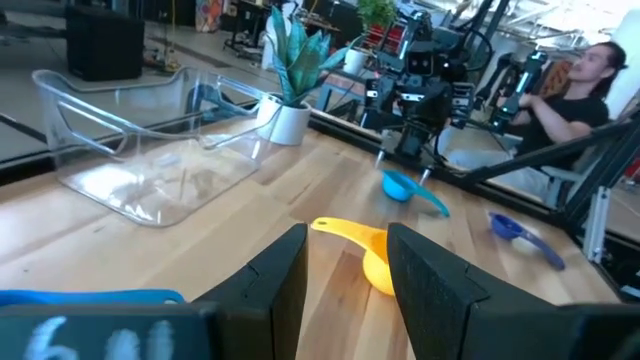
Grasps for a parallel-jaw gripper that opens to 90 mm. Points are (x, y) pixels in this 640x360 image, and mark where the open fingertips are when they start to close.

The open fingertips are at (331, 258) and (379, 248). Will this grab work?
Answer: Yes

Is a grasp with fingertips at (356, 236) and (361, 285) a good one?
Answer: Yes

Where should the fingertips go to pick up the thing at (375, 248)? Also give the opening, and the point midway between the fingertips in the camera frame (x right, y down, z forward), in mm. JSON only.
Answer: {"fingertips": [[350, 273], [384, 254]], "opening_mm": 66, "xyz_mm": [51, 89, 356]}

